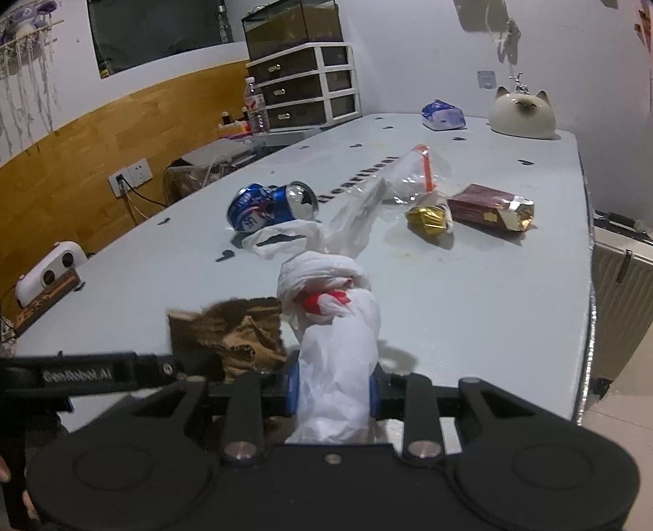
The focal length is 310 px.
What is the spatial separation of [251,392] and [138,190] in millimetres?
1227

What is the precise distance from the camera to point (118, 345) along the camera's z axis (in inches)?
10.42

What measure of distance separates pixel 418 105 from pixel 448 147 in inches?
18.37

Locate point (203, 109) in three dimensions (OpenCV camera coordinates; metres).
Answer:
(-0.520, -0.665, 1.143)

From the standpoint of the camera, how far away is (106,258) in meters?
0.468

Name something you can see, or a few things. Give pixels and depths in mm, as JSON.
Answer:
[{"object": "white plastic bag", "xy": [337, 327], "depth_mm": 126}]

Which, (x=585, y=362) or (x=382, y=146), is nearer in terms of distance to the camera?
(x=585, y=362)

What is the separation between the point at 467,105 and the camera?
0.816 m

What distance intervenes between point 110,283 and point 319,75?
83.5 cm

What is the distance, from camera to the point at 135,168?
99.8 cm

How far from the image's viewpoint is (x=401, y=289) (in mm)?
255

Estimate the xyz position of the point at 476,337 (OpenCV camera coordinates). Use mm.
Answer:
(105, 49, 197)

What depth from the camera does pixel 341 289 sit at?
144 mm

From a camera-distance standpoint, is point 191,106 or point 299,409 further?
point 191,106

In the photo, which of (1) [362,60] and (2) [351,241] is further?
(1) [362,60]

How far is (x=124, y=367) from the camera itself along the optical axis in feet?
0.384

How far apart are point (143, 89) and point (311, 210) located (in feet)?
3.546

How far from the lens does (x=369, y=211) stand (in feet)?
0.530
